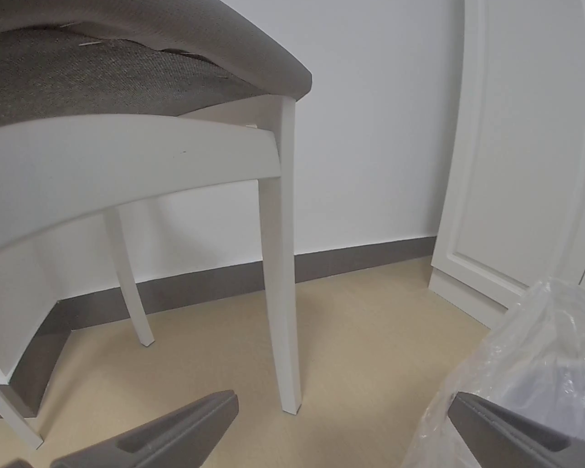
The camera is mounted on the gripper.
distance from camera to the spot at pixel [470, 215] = 50 cm
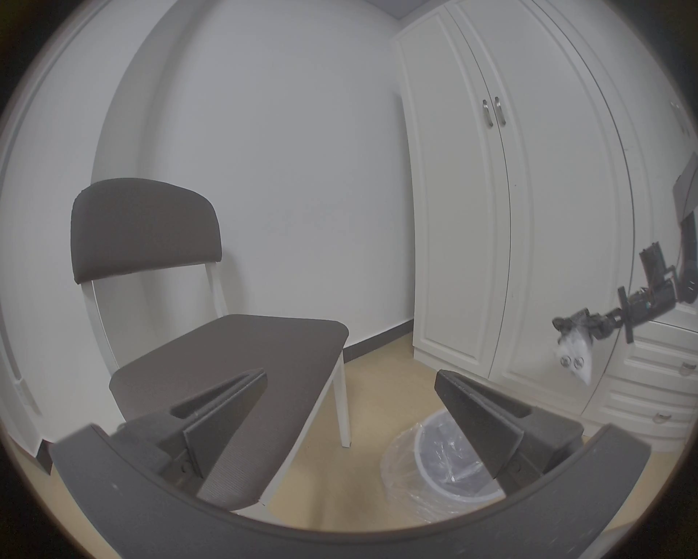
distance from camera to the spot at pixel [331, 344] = 32 cm
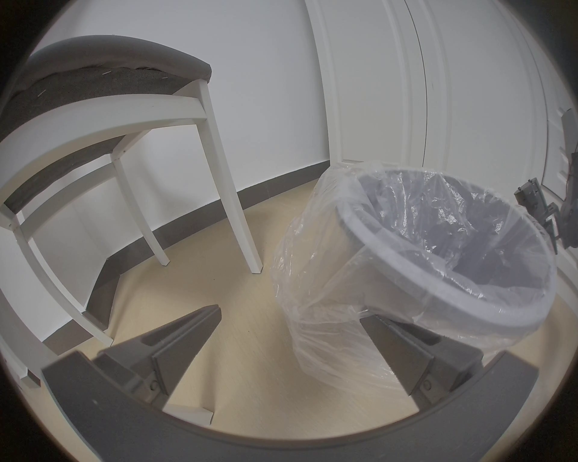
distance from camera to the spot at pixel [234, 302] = 32 cm
